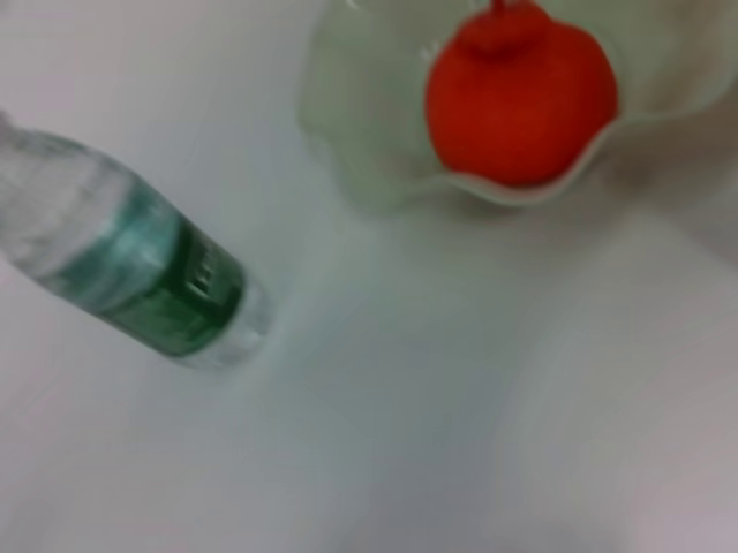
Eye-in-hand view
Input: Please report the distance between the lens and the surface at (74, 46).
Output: 59.8cm
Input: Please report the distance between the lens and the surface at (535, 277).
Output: 30.7cm
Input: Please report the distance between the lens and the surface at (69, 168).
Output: 26.2cm
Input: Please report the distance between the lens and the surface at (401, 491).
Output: 28.4cm
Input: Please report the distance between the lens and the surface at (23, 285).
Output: 45.8cm
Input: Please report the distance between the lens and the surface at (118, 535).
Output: 33.0cm
